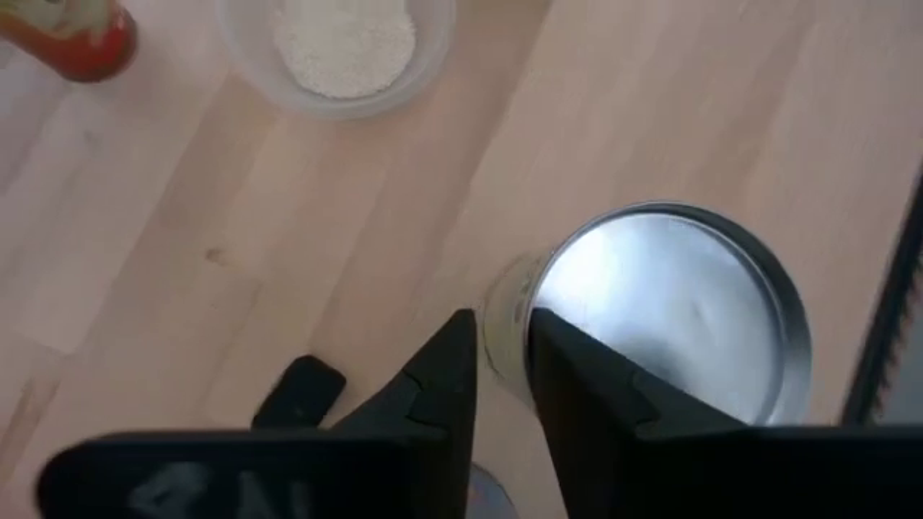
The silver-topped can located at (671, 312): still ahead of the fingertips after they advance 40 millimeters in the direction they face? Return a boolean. false
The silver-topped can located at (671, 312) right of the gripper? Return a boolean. true
